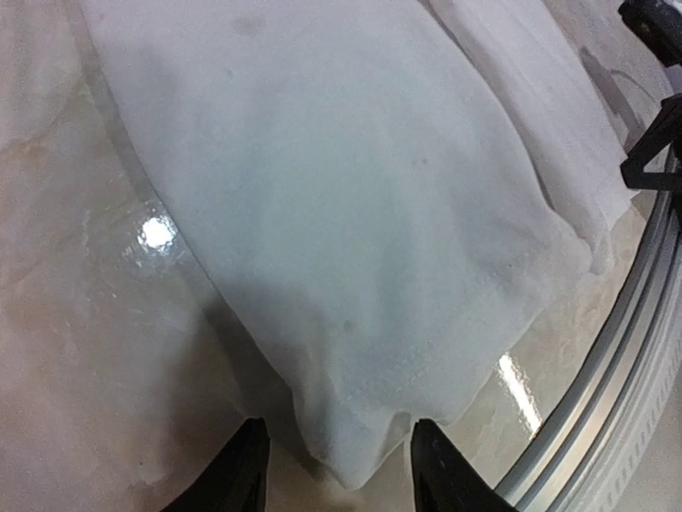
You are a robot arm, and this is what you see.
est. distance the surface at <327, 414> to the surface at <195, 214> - 0.068 m
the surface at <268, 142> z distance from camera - 0.103 m
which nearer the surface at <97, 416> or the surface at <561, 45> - The surface at <97, 416>
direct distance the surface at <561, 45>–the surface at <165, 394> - 0.281 m
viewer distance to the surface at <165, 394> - 0.088 m
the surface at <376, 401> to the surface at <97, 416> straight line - 0.083 m
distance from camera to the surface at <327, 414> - 0.097 m
